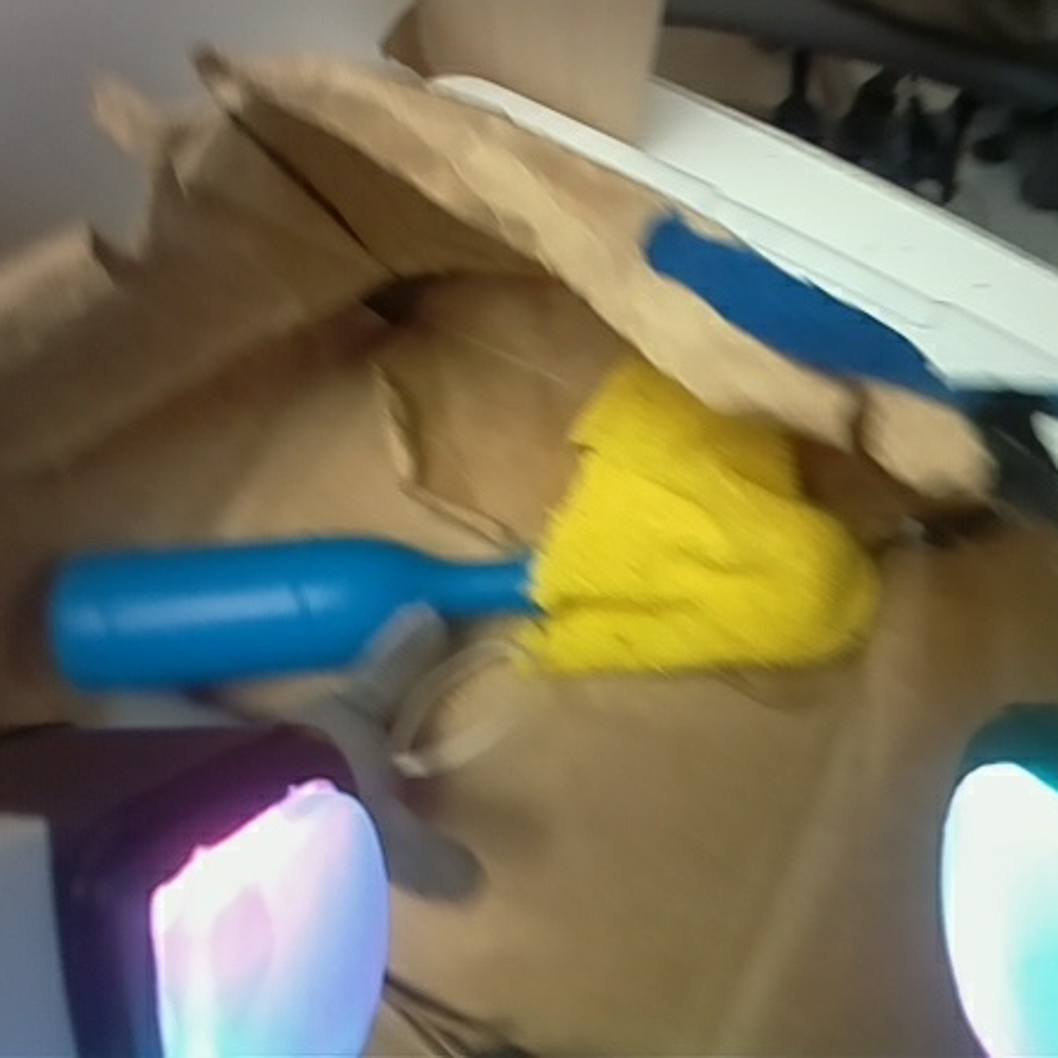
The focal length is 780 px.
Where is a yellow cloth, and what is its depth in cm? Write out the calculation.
Pixel: (690, 558)
Endpoints: (562, 506), (879, 596)
Apparent size = √((879 − 562)² + (596 − 506)²) = 330 px
Real size ≈ 8.2 cm
Distance from the camera = focal length × real size ÷ apparent size = 780 × 8.2 ÷ 330 = 19.4 cm
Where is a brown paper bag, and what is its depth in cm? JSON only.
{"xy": [706, 852], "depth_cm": 19.0}
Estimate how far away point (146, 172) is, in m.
0.112
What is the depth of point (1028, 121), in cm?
58.0
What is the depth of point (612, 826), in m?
0.189
